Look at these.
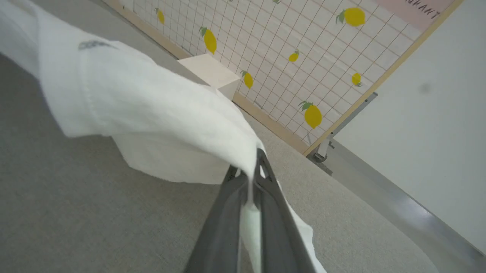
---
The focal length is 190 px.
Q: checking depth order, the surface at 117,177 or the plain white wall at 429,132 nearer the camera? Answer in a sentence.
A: The surface at 117,177 is nearer the lens.
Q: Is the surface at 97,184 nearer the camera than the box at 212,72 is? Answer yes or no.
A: Yes
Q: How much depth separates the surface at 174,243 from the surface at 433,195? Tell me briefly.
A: 0.661 m, approximately.
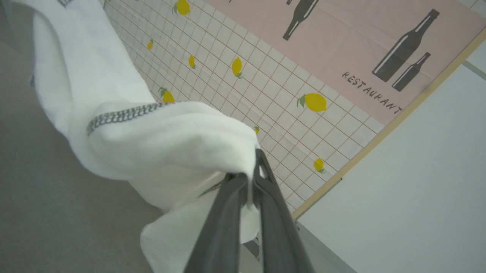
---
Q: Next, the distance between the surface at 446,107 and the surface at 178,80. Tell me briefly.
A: Roughly 0.945 m in a straight line.
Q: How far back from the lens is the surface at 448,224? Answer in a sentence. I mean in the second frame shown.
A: The depth is 0.606 m.
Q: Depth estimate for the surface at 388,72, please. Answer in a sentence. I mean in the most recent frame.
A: Its depth is about 0.466 m.
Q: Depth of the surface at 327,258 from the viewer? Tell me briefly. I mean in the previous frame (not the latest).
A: Depth: 0.233 m.
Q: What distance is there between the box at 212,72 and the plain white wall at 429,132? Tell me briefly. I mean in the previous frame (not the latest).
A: Approximately 0.958 m.
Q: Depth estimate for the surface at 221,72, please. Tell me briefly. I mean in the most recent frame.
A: 0.680 m.
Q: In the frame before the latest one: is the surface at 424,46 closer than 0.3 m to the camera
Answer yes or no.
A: No
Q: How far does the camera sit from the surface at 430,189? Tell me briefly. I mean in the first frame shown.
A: 0.836 m or so.
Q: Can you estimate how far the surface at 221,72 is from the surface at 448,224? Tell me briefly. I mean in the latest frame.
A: Around 0.965 m, point to point.
